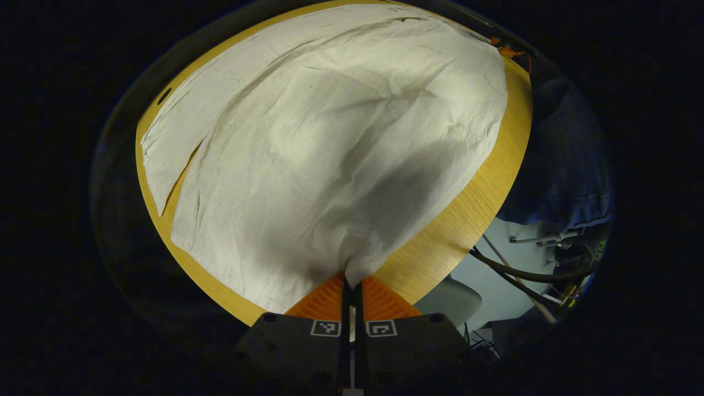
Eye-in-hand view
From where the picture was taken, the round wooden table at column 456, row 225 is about 14 centimetres away.
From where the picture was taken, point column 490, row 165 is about 13 centimetres away.
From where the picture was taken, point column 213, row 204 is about 14 centimetres away.
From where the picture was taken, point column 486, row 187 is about 13 centimetres away.
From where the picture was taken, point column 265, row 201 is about 14 centimetres away.
